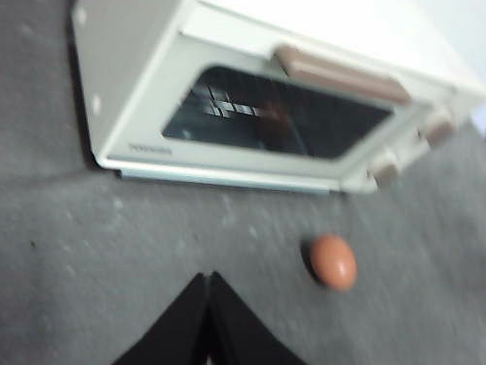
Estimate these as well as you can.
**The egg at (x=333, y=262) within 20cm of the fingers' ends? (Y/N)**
N.

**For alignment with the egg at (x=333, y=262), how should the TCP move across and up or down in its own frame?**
12.8cm to the right, 17.2cm down.

